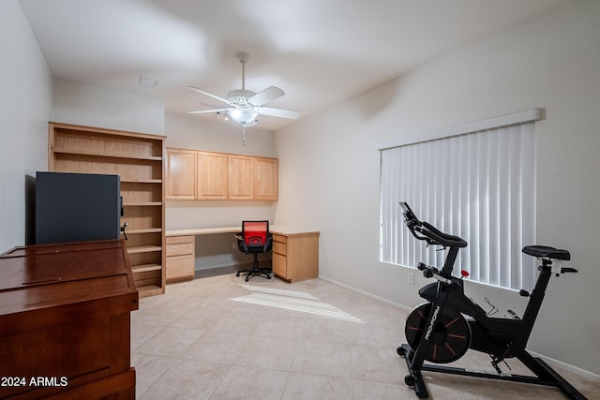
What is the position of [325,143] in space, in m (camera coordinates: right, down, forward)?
(0.42, -0.91, 4.39)

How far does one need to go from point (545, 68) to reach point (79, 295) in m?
3.24

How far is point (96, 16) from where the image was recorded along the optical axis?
2215mm

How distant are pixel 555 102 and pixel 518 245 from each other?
3.84ft

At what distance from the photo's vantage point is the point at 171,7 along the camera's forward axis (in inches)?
83.4

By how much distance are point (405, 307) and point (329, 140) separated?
2.58 m

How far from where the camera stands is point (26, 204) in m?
2.29

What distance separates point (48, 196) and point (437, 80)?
375 cm

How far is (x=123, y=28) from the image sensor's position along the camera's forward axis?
2367mm

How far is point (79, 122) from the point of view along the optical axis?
3482mm

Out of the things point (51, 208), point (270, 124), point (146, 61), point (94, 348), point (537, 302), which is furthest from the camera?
point (270, 124)

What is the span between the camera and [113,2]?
2049 mm

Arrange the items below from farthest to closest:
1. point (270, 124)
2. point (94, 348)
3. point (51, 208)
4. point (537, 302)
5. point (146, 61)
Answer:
point (270, 124), point (146, 61), point (51, 208), point (537, 302), point (94, 348)

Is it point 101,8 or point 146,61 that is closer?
point 101,8

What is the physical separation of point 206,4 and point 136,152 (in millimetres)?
2495

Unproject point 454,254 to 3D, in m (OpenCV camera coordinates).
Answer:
(1.08, 0.38, 1.92)

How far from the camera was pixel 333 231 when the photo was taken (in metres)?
4.24

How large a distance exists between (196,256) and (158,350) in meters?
2.80

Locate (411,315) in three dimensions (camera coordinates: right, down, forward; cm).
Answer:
(84, 87, 206)

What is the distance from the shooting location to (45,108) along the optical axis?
2.93 metres

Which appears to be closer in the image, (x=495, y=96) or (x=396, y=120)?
(x=495, y=96)

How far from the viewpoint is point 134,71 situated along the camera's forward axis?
3.17m

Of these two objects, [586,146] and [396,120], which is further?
[396,120]
